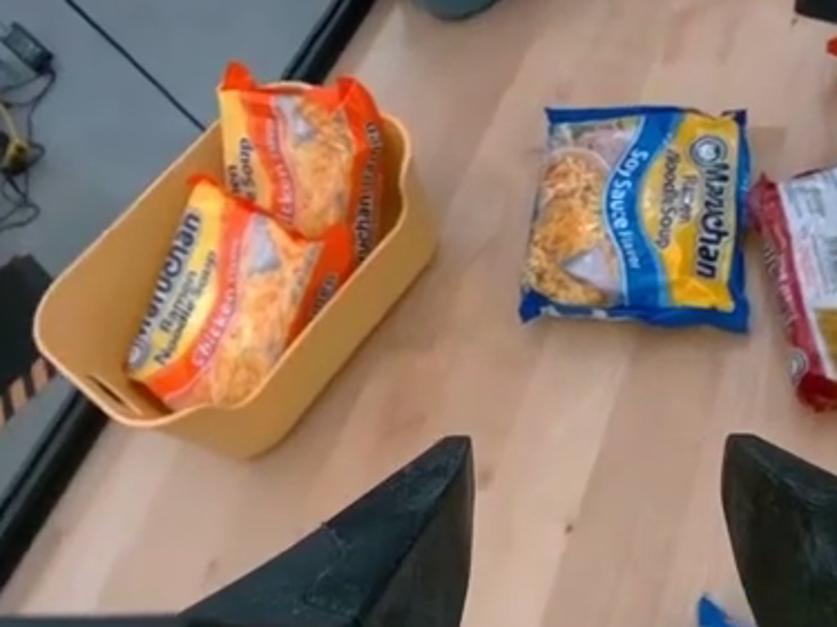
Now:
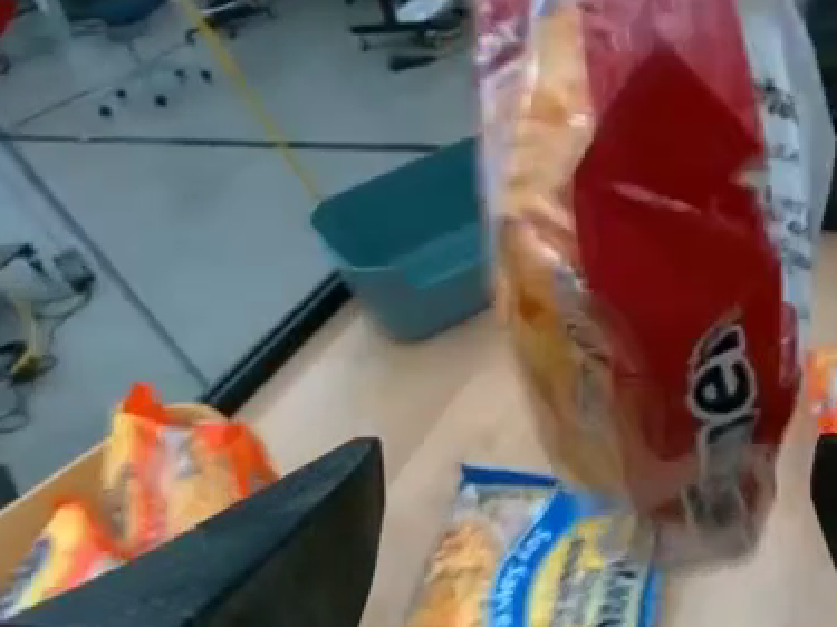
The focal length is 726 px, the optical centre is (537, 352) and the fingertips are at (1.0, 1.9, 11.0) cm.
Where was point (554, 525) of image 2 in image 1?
[649, 145]
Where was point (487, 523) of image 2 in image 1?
[586, 152]
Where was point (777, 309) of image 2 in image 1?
out of view
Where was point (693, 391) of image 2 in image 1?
out of view
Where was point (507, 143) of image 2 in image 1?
out of view
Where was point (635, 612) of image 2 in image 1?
[732, 205]
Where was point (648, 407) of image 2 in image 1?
out of view
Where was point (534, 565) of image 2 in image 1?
[637, 178]
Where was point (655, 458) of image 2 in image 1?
out of view
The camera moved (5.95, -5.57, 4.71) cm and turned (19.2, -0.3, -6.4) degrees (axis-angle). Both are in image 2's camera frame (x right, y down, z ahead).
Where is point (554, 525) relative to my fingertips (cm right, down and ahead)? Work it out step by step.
Same point in image 1: (649, 145)
Lens distortion: small
Corrected for the turn = (649, 145) rotated by (-19.2, 0.3, 6.4) degrees = (657, 407)
Shift in y = 407 − 525 = -118 px
Pixels from centre = 407 − 352 = 55 px
Depth = (focal length × move down − pixels from centre × move ahead) / shift = (726 × (-5.57) − 55 × 4.71) / (-118) = (-4043.82 − 259.05) / (-118) = -4302.87 / (-118) = 36.5 cm
Right of the camera = (x − centre x) × depth / focal length = (554 − 537) × 36.5 / 726 = 0.9 cm
Down from the camera = (y − centre y) × depth / focal length = (525 − 352) × 36.5 / 726 = 8.7 cm
Offset = (right, down, depth) − fingertips = (0.9, 8.7, 36.5) − (1.0, 1.9, 11.0) = (-0.1, 6.8, 25.5) cm
Between the fingers? no
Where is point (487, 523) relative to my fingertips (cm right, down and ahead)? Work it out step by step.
Same point in image 1: (586, 152)
Lens distortion: small
Corrected for the turn = (586, 152) rotated by (-19.2, 0.3, 6.4) degrees = (596, 406)
Shift in y = 406 − 523 = -117 px
Pixels from centre = 406 − 352 = 54 px
Depth = (focal length × move down − pixels from centre × move ahead) / shift = (726 × (-5.57) − 54 × 4.71) / (-117) = (-4043.82 − 254.34) / (-117) = -4298.16 / (-117) = 36.7 cm
Right of the camera = (x − centre x) × depth / focal length = (487 − 537) × 36.7 / 726 = -2.5 cm
Down from the camera = (y − centre y) × depth / focal length = (523 − 352) × 36.7 / 726 = 8.6 cm
Offset = (right, down, depth) − fingertips = (-2.5, 8.6, 36.7) − (1.0, 1.9, 11.0) = (-3.5, 6.7, 25.7) cm
Between the fingers? no
